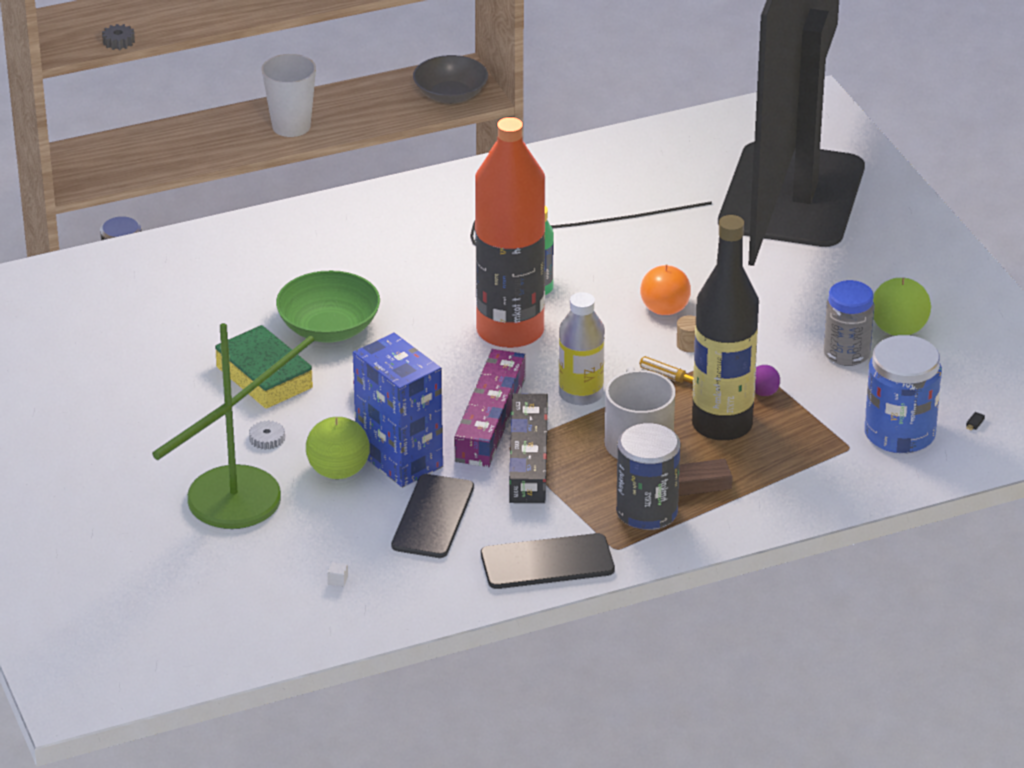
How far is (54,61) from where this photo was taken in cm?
528.0

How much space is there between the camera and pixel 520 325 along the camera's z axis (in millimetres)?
4407

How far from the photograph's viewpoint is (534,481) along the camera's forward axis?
415.7 cm

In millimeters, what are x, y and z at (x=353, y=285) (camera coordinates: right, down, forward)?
(-205, -127, 4484)

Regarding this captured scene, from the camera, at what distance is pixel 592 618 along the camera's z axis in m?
5.043

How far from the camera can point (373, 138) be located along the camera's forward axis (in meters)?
5.566

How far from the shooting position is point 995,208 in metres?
5.872

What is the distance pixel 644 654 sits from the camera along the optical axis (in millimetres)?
4981

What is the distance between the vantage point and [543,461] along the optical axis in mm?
4182

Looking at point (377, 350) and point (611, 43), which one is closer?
point (377, 350)

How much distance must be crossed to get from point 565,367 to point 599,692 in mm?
766

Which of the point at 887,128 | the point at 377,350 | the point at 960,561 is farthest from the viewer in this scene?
the point at 887,128

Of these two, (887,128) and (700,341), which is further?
(887,128)

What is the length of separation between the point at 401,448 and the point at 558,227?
0.584m

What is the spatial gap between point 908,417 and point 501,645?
38.85 inches

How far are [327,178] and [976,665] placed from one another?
5.182ft

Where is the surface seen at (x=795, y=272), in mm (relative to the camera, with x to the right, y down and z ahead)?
(372, -146, 4556)
